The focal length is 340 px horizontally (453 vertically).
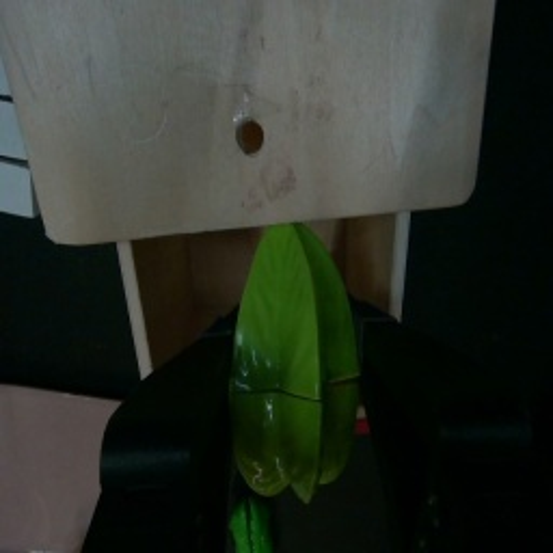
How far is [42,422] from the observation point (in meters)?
0.269

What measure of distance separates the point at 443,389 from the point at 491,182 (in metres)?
0.184

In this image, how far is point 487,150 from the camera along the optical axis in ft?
0.692

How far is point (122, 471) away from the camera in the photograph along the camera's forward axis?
0.230ft

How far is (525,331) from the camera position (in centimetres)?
24.8

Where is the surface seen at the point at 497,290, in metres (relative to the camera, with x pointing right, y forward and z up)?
(0.157, 0.239, -0.007)

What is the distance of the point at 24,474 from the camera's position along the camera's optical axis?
28.6 centimetres

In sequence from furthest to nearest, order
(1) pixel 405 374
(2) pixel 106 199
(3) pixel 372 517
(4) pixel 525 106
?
(3) pixel 372 517 > (4) pixel 525 106 > (2) pixel 106 199 > (1) pixel 405 374

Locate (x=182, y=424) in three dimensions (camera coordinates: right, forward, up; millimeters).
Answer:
(-20, 73, -24)

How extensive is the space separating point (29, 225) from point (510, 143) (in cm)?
32.1

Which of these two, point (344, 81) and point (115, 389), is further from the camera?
point (115, 389)

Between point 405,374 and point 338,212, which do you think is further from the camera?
point 338,212

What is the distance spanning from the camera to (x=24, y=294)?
24.5 centimetres

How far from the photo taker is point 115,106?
0.111 metres

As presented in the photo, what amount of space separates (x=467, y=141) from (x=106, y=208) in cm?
12.7

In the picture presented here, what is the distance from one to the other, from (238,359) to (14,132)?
7.05 inches

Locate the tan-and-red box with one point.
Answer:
(251, 111)

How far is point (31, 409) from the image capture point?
0.874ft
